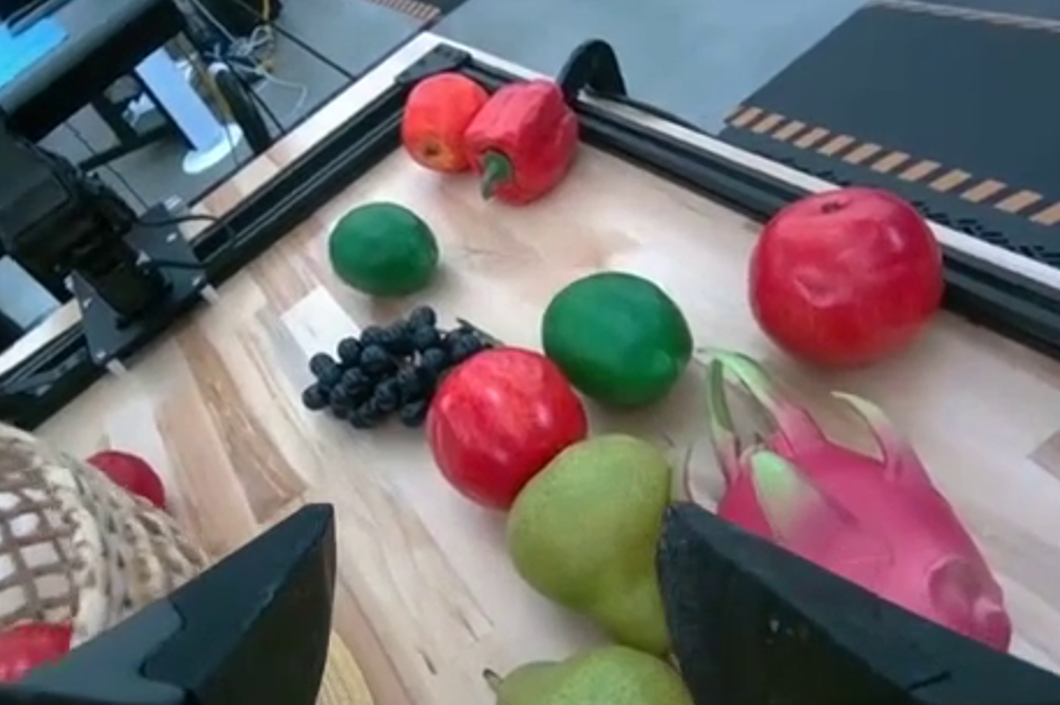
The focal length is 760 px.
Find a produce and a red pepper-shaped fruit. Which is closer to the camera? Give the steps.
Produce: pixel (847, 256), depth ~ 32.7 cm
Red pepper-shaped fruit: pixel (523, 128), depth ~ 52.8 cm
Depths: 32.7 < 52.8
Closer to the camera: produce
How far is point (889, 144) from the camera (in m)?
1.58
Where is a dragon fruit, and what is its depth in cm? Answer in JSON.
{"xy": [852, 509], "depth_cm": 24.6}
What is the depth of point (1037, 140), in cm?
143.1
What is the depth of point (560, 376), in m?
0.38
